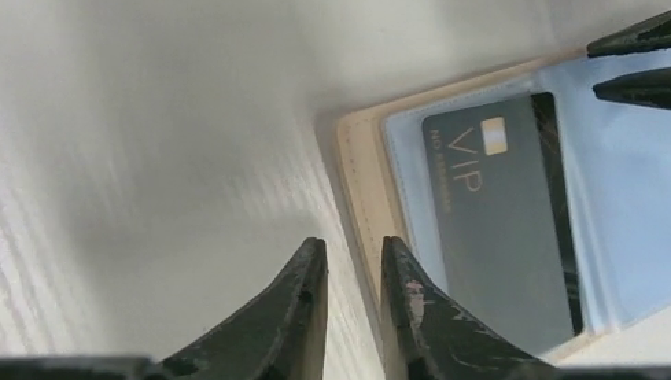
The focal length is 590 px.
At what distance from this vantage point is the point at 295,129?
0.17m

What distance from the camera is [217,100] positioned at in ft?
0.53

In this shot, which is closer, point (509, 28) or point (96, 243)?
point (96, 243)

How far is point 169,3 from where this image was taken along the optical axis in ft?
0.51

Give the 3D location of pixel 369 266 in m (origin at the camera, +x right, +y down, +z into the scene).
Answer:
(0.010, 0.023, 0.178)

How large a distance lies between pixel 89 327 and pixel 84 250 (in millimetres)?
19

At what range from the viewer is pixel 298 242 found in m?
0.17

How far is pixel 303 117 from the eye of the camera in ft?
0.56

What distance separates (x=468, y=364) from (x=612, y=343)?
17.2 cm

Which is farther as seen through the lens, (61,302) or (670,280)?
(670,280)

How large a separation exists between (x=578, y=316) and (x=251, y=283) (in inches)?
4.53

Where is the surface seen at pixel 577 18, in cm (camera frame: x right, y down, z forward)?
(8.6, -6.1, 20.6)

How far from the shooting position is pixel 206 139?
0.524 feet

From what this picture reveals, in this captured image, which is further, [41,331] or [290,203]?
[290,203]

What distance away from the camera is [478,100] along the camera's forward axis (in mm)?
185

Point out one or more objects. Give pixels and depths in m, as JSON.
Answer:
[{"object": "black card", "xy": [497, 209], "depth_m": 0.187}]

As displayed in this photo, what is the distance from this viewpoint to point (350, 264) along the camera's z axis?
176mm

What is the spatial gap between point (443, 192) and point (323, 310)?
0.211 ft
